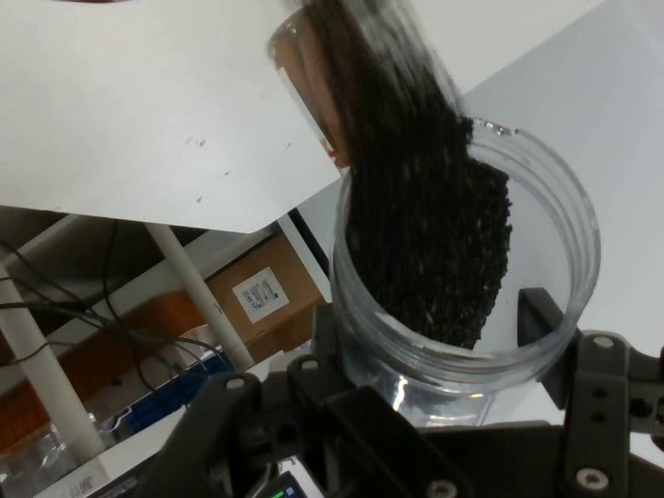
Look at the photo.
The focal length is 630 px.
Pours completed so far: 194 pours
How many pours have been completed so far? So far, 194 pours have been completed.
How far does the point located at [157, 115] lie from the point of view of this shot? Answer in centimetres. 41.0 centimetres, roughly.
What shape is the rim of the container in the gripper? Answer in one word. Round
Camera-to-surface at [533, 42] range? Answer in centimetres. I'd estimate 79.3 centimetres.
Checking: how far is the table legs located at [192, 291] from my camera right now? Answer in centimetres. Approximately 124.4 centimetres.
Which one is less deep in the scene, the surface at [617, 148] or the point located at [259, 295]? It's the surface at [617, 148].
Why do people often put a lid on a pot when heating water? A lid traps heat, so the water boils sooner.
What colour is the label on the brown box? The label on the brown box is white.
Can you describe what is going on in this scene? Dark, loose granules are being poured into a clear, open jar held by black gripper parts. White surfaces surround the jar, and a brown box with a white label sits lower down among pale poles and dark cables.
